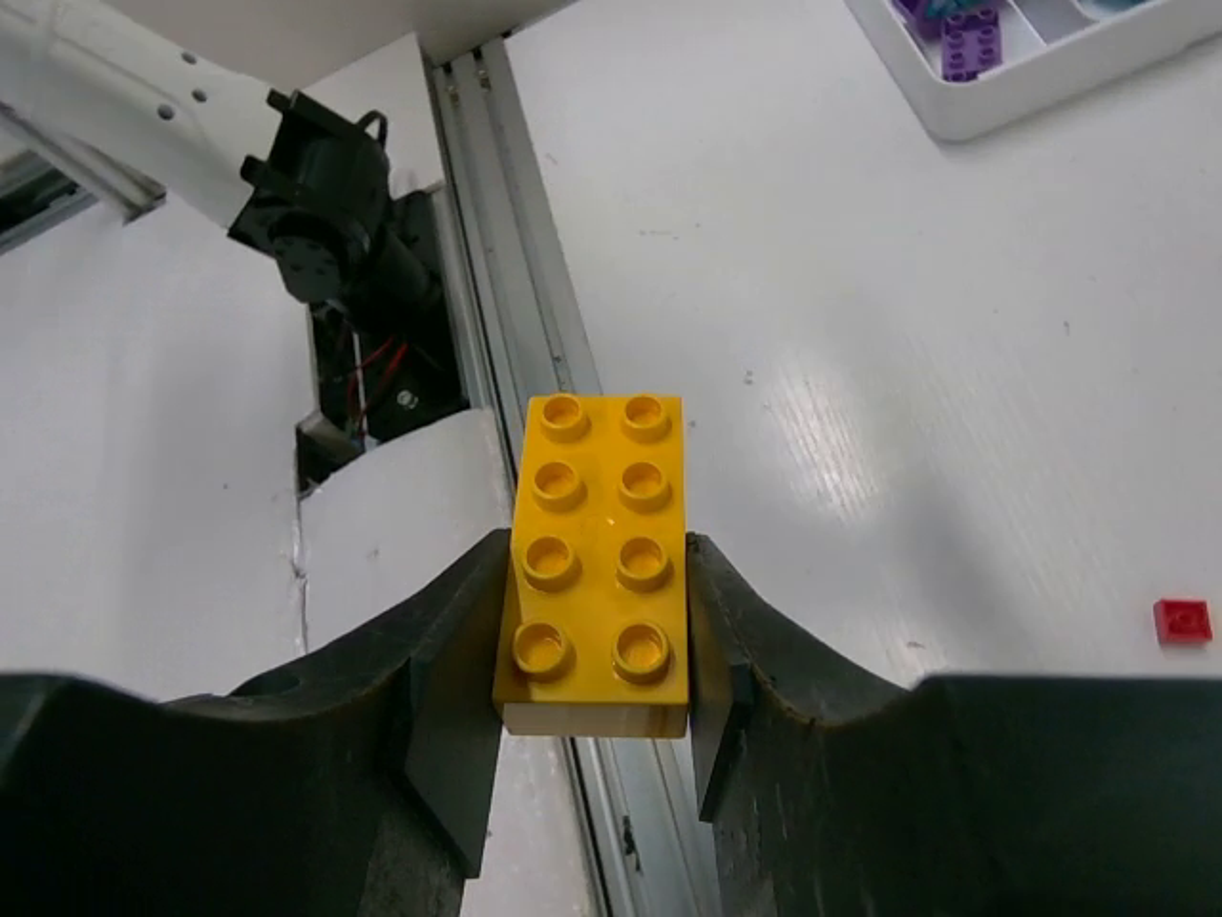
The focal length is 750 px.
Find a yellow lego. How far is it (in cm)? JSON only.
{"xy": [592, 658], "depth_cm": 11.9}
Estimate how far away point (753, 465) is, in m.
0.40
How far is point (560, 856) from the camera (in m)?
0.34
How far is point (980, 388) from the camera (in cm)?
37.3
